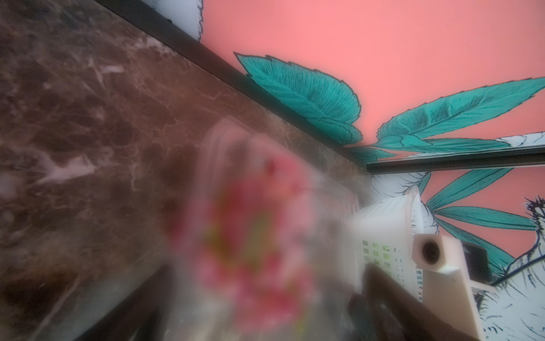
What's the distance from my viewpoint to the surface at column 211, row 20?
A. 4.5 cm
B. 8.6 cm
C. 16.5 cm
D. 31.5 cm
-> C. 16.5 cm
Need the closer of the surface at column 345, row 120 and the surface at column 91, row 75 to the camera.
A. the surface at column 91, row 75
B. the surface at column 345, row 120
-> A. the surface at column 91, row 75
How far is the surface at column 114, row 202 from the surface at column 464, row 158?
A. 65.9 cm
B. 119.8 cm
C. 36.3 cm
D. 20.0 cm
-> A. 65.9 cm
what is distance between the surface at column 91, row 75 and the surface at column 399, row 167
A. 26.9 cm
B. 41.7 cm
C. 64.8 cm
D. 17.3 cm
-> C. 64.8 cm
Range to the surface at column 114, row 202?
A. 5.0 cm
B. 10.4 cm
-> B. 10.4 cm
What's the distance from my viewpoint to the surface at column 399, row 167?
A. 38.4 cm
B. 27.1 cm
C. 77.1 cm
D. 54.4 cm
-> D. 54.4 cm
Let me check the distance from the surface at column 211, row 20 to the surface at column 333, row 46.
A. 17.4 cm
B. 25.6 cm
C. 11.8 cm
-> C. 11.8 cm
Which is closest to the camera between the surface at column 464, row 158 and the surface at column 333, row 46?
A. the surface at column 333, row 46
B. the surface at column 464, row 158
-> A. the surface at column 333, row 46
